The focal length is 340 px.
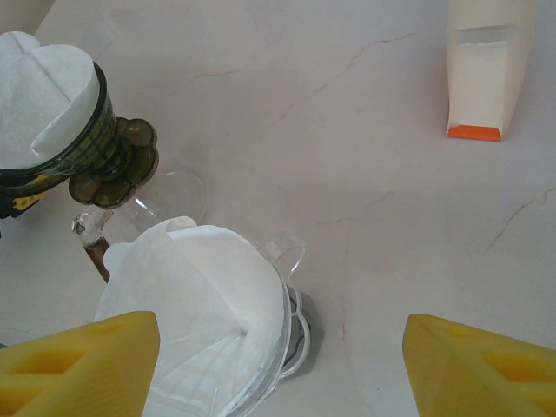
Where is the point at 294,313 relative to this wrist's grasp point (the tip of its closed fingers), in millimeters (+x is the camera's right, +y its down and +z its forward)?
(12, 39, 142)

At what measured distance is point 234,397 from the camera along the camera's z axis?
16.5 centimetres

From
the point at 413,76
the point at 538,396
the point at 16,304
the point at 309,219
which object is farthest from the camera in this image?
the point at 16,304

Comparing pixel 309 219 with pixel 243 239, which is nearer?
pixel 243 239

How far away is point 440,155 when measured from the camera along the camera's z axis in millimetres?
357

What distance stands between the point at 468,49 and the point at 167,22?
18.60 inches

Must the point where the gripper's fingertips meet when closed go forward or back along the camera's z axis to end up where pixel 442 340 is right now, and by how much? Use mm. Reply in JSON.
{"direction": "back", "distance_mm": 20}

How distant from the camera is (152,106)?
49.7 centimetres

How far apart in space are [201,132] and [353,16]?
0.259 metres

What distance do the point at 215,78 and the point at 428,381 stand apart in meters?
0.481

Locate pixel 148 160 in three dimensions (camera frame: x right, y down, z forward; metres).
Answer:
(-0.115, -0.043, 0.305)

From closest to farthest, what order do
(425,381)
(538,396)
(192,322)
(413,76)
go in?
(538,396)
(425,381)
(192,322)
(413,76)

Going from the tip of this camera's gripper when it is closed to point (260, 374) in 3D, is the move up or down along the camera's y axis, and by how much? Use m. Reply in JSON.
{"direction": "down", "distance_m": 0.045}

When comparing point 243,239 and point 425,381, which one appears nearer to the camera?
point 425,381

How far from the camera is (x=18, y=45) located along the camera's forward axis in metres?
0.294

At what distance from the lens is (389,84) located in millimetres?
406

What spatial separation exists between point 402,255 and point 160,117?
0.371 metres

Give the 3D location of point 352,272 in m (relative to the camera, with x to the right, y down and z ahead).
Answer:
(0.075, 0.063, 0.336)

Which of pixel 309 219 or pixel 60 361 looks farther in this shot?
pixel 309 219

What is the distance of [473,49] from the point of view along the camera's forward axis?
0.297m

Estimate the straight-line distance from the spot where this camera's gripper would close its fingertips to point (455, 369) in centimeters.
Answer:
4.3

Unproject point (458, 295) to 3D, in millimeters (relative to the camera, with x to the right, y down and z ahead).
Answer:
(164, 78, 305)

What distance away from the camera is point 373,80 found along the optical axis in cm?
41.4

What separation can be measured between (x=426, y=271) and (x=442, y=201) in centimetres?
7.3

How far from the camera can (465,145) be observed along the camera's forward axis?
1.164 ft

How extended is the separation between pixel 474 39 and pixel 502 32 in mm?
20

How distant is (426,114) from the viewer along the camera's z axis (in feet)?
1.245
